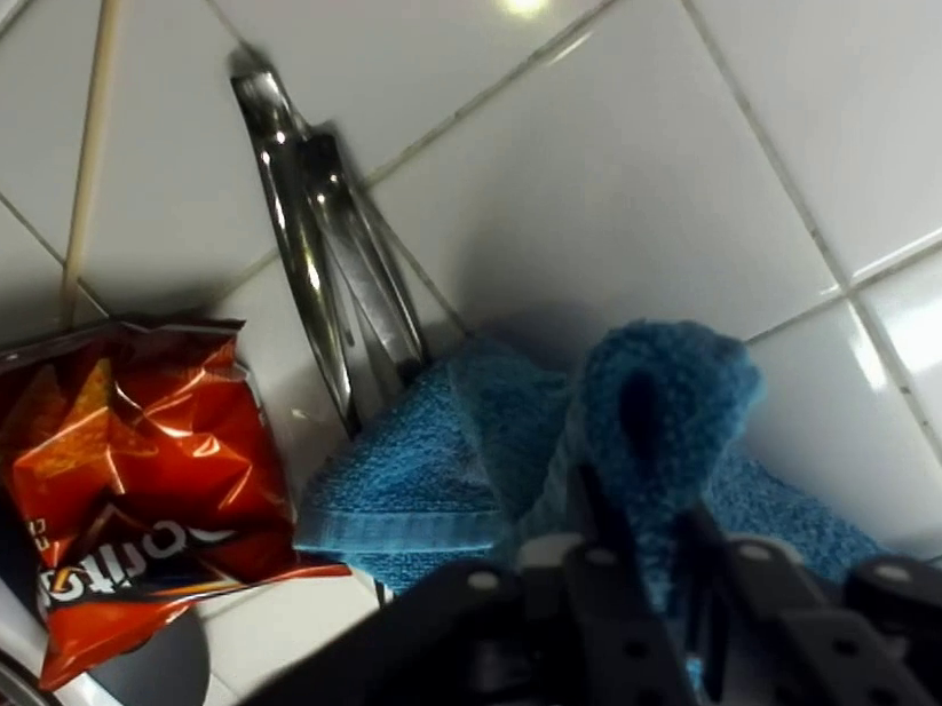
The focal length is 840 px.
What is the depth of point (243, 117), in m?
0.266
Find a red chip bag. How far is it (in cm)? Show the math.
Pixel: (116, 415)
Edges: (77, 331), (186, 609)
Apparent size = sqrt((186 - 77)^2 + (609 - 331)^2) = 299 px
Real size ≈ 10.7 cm
Distance = focal length * real size / apparent size = 840 * 10.7 / 299 = 30.1 cm
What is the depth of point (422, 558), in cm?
27.2
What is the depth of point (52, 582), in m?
0.292
